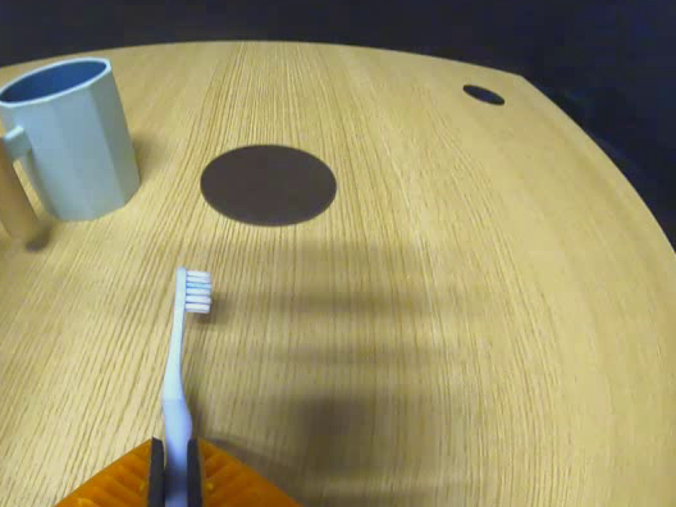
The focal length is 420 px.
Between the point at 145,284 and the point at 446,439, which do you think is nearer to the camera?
the point at 446,439

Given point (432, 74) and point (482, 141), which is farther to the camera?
point (432, 74)

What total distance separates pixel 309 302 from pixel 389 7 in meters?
0.497

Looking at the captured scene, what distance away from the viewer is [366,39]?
52.7cm

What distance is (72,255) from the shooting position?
0.696 feet

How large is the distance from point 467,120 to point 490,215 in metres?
0.165

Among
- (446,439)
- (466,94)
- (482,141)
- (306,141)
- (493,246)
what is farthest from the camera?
(466,94)

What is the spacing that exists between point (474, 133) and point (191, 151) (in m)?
0.276

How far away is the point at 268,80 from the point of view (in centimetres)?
42.0

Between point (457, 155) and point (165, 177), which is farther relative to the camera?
point (457, 155)

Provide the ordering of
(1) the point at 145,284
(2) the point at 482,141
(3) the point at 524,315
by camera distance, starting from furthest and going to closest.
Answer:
1. (2) the point at 482,141
2. (3) the point at 524,315
3. (1) the point at 145,284

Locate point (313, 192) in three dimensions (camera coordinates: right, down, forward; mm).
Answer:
(-16, -47, 281)

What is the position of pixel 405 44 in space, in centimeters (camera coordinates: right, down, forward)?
(13.3, -33.9, 53.3)

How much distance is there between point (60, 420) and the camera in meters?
0.142

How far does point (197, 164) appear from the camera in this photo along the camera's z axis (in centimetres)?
29.1

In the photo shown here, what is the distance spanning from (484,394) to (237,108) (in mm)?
334

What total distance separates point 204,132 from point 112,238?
0.149 metres

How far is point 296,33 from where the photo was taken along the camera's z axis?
20.31 inches

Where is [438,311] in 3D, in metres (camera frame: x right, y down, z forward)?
(0.059, 0.035, 0.228)

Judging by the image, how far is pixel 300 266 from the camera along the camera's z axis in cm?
23.4

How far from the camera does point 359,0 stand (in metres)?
0.466

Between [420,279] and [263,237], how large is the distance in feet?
0.325

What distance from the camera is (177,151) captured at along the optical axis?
0.301 m
